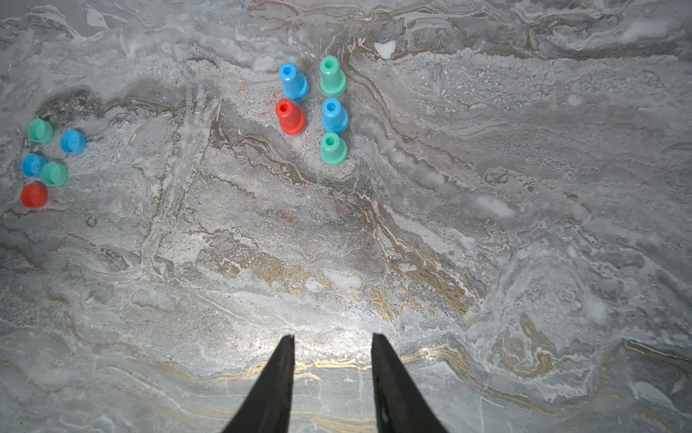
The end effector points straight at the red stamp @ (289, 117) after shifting 44 mm left and 61 mm up.
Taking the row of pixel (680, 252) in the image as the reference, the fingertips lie below it.
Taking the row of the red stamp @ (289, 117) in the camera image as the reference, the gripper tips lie below it.
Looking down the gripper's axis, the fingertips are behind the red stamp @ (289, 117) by 171 mm.
